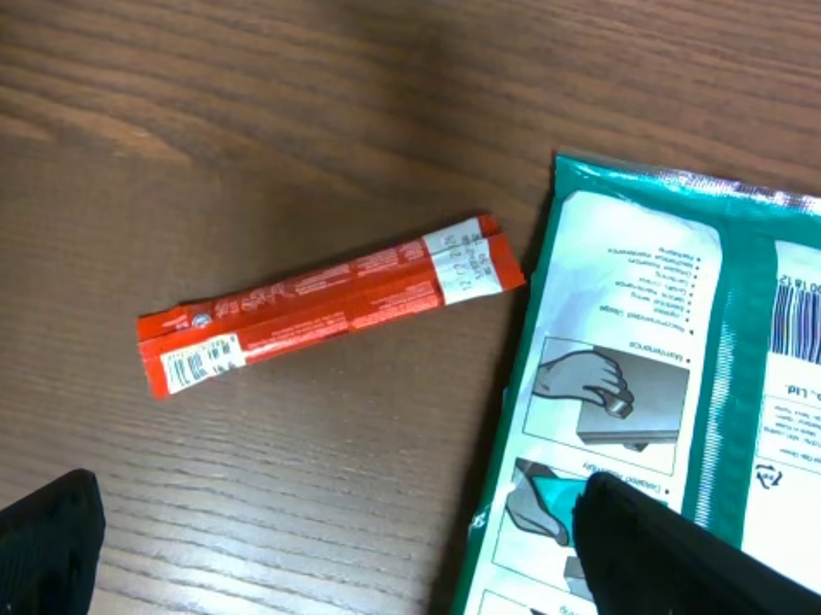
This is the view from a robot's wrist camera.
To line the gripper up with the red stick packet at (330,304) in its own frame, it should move 0.1 centimeters to the left and 2.8 centimeters down.
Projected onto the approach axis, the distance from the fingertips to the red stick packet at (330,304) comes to 13.5 centimeters.
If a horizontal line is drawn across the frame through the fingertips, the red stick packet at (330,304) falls above it.
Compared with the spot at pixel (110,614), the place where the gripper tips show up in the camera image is higher.
